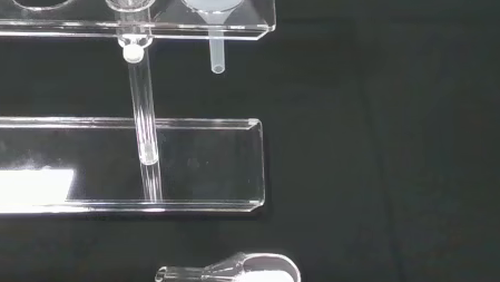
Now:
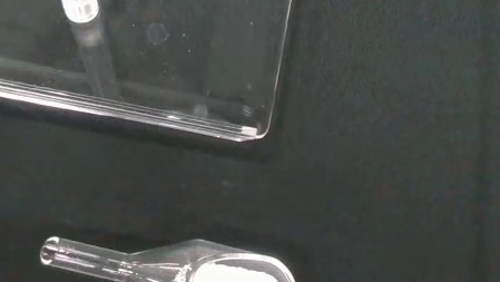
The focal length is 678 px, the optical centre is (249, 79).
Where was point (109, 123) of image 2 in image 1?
[176, 214]
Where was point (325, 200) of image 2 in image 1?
[304, 230]
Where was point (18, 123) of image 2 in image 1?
[125, 222]
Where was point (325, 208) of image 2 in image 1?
[305, 235]
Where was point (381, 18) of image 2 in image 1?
[314, 136]
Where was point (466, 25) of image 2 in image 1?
[361, 132]
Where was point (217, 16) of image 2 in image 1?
[223, 150]
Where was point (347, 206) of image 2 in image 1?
[317, 232]
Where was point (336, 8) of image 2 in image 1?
[288, 135]
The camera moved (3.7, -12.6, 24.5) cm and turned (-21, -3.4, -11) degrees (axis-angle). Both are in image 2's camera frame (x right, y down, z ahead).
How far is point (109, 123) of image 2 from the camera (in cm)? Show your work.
Match in image 1: (176, 214)
Lens distortion: small
With the camera's turn undone = (176, 214) rotated by (21, 3.4, 11) degrees = (217, -48)
Shift in y = -48 - 123 = -171 px
Pixels from centre = -48 - 79 = -127 px
Depth = (focal length · move down - pixels from centre · move ahead) / shift = (678 · (-12.6) - (-127) · 24.5) / (-171) = (-8542.8 - (-3111.5)) / (-171) = -5431.3 / (-171) = 31.8 cm
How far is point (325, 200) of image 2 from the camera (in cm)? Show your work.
Match in image 1: (304, 230)
Lens distortion: small
With the camera's turn undone = (304, 230) rotated by (21, 3.4, 11) degrees = (338, -8)
Shift in y = -8 - 200 = -208 px
Pixels from centre = -8 - 79 = -87 px
Depth = (focal length · move down - pixels from centre · move ahead) / shift = (678 · (-12.6) - (-87) · 24.5) / (-208) = (-8542.8 - (-2131.5)) / (-208) = -6411.3 / (-208) = 30.8 cm
